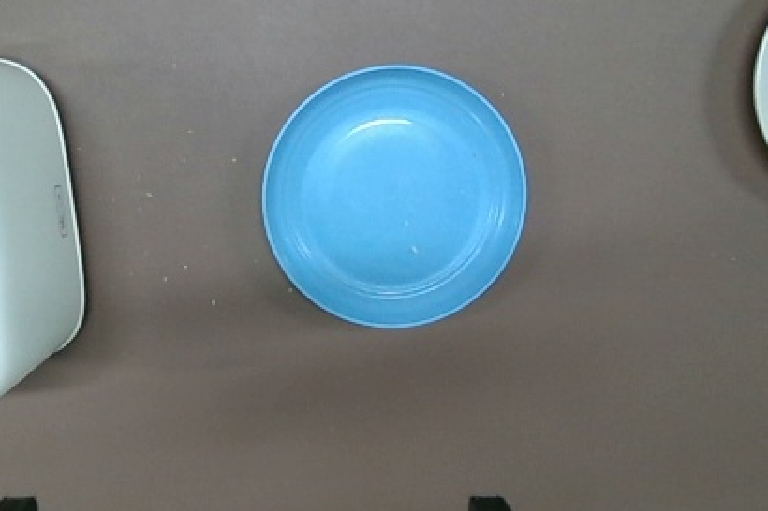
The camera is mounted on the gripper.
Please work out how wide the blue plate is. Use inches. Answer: 7.8 inches
